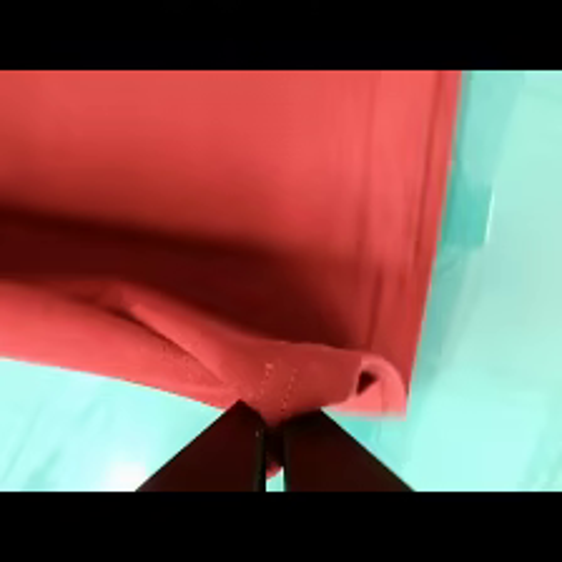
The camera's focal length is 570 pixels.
Depth to the spot at 442,181, please. Answer in a sentence.
Looking through the camera, the spot at 442,181 is about 25.1 cm away.
Depth to the spot at 487,209, please. Answer in a sentence.
Looking through the camera, the spot at 487,209 is about 25.5 cm away.
Depth to the spot at 460,457, please. Answer in a sentence.
Looking through the camera, the spot at 460,457 is about 30.6 cm away.
Depth to the spot at 515,357, please. Answer in a sentence.
Looking through the camera, the spot at 515,357 is about 27.6 cm away.
Depth to the spot at 16,475, please. Answer in a sentence.
Looking through the camera, the spot at 16,475 is about 36.2 cm away.
Depth to the spot at 450,289, please. Answer in a sentence.
Looking through the camera, the spot at 450,289 is about 27.0 cm away.
Estimate the camera's range to the spot at 264,209. Answer in a sentence.
The spot at 264,209 appears at a camera distance of 25.9 cm.
distance the spot at 264,209 and the spot at 450,289
Answer in a sentence.
In the real scene, the spot at 264,209 and the spot at 450,289 are separated by 9.5 cm, point to point.
